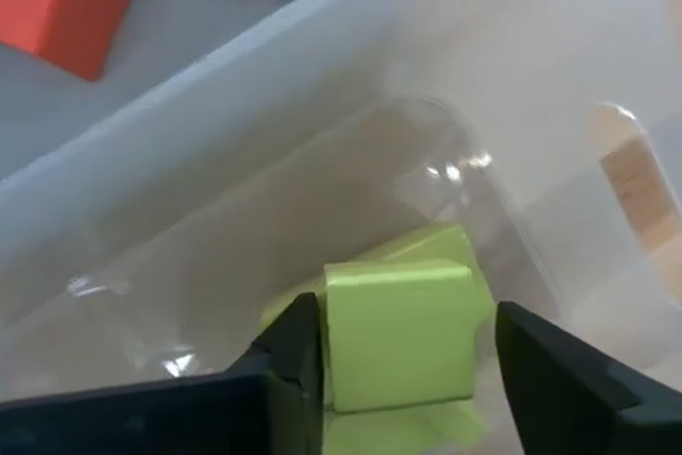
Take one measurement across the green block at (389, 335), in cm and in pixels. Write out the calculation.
Real size ≈ 3.1 cm
Edge pixels: (328, 339), (475, 330)
Size in the image = √((475 - 328)² + (339 - 330)²) = 147 px
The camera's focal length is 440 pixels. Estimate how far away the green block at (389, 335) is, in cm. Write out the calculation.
Distance = focal length · real size / size in the image = 440 · 3.1 / 147 = 9.3 cm
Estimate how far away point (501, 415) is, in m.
0.17
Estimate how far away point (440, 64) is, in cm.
14.9
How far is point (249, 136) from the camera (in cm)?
13.6
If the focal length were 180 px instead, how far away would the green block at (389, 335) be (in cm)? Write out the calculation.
Distance = focal length · real size / size in the image = 180 · 3.1 / 147 = 3.8 cm
